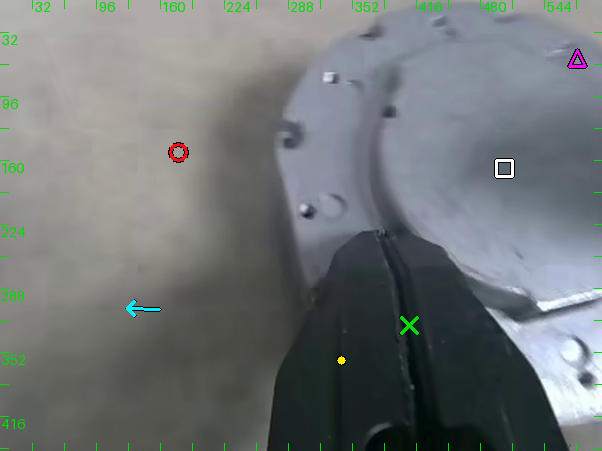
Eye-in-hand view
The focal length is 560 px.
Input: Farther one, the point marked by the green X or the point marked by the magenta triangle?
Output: Of the point marked by the green X and the point marked by the magenta triangle, the more distant from the viewpoint is the point marked by the magenta triangle.
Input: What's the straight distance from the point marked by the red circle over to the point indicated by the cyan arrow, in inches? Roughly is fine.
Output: From the point marked by the red circle to the point indicated by the cyan arrow it is 2 inches.
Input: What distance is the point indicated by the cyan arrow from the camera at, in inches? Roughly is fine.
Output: The camera is separated from the point indicated by the cyan arrow by 5 inches.
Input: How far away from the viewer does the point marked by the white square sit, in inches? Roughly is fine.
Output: In camera coordinates, the point marked by the white square has a depth of 4 inches.
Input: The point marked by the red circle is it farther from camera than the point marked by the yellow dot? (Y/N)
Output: Y
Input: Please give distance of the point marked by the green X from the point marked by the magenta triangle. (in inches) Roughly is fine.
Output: From the point marked by the green X to the point marked by the magenta triangle it is 4 inches.
